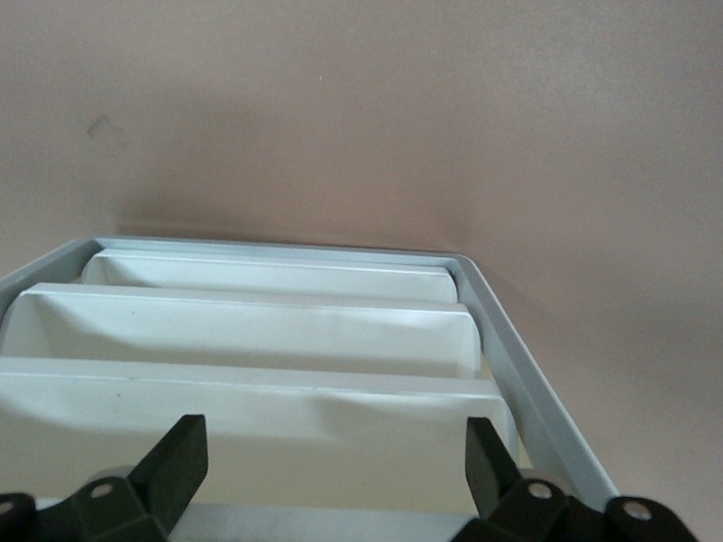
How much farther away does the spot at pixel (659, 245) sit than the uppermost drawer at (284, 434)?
12.3 centimeters.
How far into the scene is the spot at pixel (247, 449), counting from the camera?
20.1 centimeters.
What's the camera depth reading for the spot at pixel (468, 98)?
28.4 centimeters.
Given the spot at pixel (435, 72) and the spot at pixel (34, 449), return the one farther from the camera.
The spot at pixel (435, 72).
